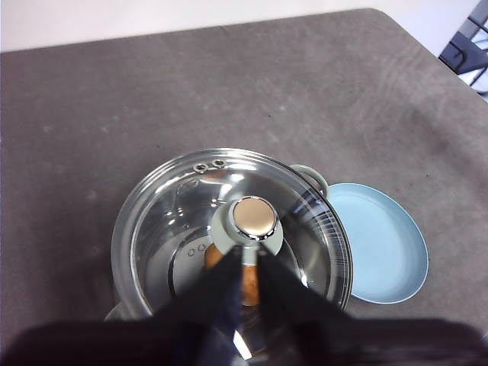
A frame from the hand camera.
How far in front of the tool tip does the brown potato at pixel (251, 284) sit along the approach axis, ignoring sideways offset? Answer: Roughly 0.16 m.
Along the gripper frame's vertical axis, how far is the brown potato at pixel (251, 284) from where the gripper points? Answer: Down 0.13 m.
